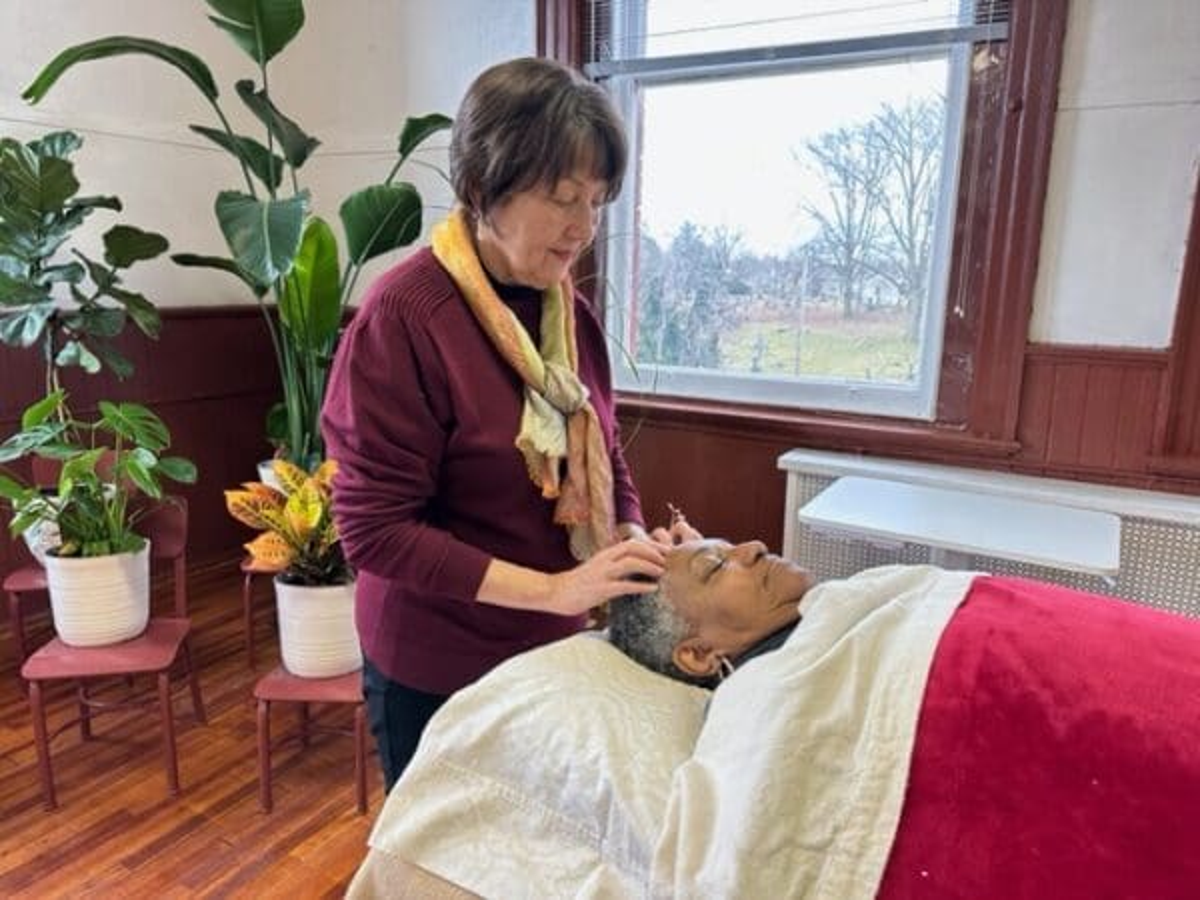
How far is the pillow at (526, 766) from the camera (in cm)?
96.0
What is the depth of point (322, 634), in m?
1.97
